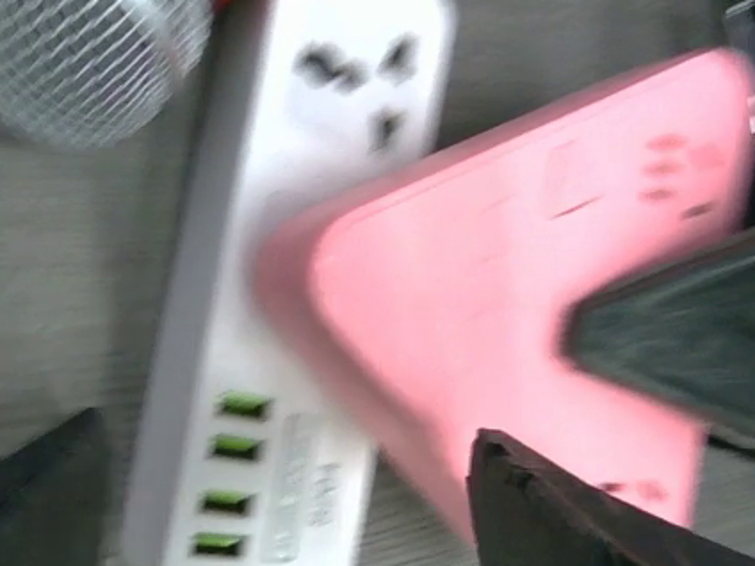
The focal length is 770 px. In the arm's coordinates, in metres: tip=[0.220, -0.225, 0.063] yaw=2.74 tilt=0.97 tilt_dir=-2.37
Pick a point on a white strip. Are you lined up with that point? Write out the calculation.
White strip: at (221, 278)
Going straight down, the gripper lands at: (234, 431)
Error right in the image ≈ -0.004 m
Error up in the image ≈ 0.034 m
Image right, in the arm's axes = (cos(yaw), sin(yaw)) = (cos(2.74), sin(2.74)) = (-0.920, 0.391)
Image up, in the arm's axes = (-sin(yaw), cos(yaw)) = (-0.391, -0.920)
Move = error right × image right + error up × image up = -0.004 × (-0.920, 0.391) + 0.034 × (-0.391, -0.920) = (-0.010, -0.033) m
Goal = tip + move = (0.220, -0.225) + (-0.010, -0.033) = (0.210, -0.258) m
Length of the move = √((-0.010)² + (-0.033)²) = 0.034 m
Lined up (within 0.02 m)? 0.034 ≥ 0.02, so no
